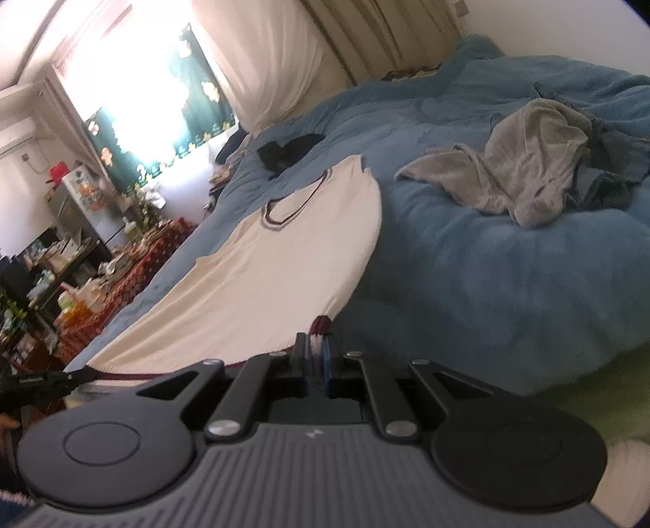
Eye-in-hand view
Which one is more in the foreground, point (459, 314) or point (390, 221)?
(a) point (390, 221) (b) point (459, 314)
b
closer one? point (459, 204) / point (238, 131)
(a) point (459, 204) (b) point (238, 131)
a
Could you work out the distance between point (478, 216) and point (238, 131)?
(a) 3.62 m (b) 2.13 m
b
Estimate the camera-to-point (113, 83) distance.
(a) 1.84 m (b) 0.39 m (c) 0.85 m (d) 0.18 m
a
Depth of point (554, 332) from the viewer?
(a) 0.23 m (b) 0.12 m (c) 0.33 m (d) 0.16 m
d
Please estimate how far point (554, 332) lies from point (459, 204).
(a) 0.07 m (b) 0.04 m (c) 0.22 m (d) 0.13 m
c
